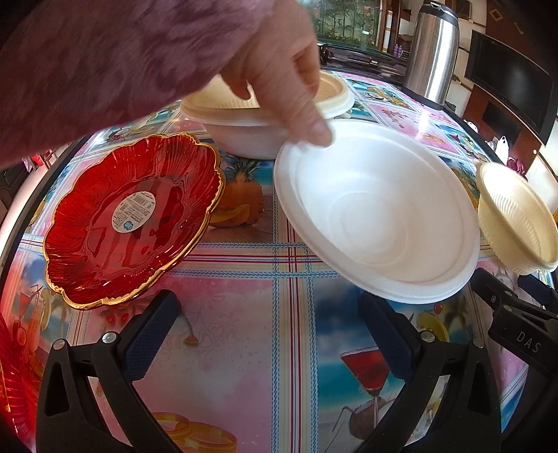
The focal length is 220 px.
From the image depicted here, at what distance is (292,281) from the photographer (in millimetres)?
117

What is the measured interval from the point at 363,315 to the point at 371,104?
0.34m

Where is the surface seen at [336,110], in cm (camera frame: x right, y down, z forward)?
(4.7, -8.2, 12.8)

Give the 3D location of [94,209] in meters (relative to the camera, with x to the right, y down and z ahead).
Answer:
(-0.154, -0.016, 0.145)

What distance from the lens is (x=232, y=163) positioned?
0.18 metres

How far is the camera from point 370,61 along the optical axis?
123.1 cm

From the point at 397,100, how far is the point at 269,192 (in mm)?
399

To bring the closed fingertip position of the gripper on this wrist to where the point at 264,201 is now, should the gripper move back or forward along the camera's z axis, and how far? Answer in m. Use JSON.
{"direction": "forward", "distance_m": 0.022}

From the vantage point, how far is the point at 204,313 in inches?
4.19

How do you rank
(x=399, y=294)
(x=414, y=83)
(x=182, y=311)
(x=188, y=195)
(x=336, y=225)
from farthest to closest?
(x=414, y=83) > (x=188, y=195) > (x=336, y=225) > (x=182, y=311) > (x=399, y=294)

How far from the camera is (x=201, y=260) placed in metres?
0.12

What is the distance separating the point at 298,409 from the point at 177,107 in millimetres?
373

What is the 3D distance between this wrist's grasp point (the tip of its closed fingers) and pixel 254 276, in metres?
0.01

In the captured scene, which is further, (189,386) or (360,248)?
(360,248)

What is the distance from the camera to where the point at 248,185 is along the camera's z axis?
0.530 ft

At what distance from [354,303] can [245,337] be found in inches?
2.44

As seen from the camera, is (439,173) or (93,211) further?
(93,211)

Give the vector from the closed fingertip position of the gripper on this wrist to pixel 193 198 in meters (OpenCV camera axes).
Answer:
(-0.051, -0.055, 0.011)

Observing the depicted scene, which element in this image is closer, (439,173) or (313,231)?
(313,231)

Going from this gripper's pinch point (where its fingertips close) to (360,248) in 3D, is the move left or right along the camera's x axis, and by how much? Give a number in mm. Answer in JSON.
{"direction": "right", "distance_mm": 56}

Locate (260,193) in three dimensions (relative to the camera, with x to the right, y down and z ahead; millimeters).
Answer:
(-5, -25, 156)

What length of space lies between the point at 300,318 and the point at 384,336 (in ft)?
0.15

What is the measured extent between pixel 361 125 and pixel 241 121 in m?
0.08

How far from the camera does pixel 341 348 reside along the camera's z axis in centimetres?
9.4

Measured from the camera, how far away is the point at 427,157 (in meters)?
0.12

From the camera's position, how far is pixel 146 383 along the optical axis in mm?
79

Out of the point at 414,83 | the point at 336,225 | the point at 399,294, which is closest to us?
the point at 399,294
